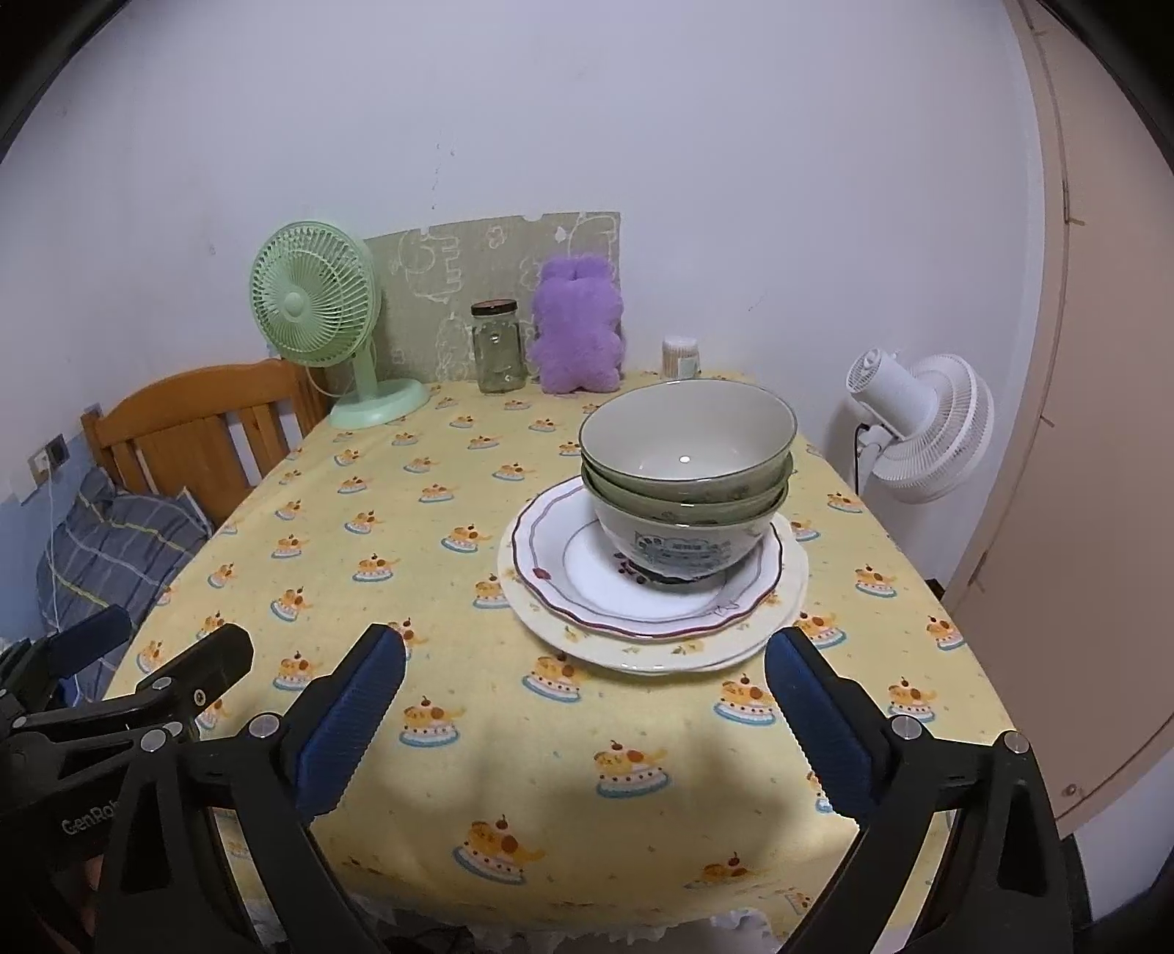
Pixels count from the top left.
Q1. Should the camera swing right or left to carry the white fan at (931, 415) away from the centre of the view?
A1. Left.

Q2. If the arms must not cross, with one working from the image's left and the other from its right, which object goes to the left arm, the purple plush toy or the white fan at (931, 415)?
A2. The purple plush toy.

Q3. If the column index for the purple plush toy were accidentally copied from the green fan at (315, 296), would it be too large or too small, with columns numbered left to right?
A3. Too small.

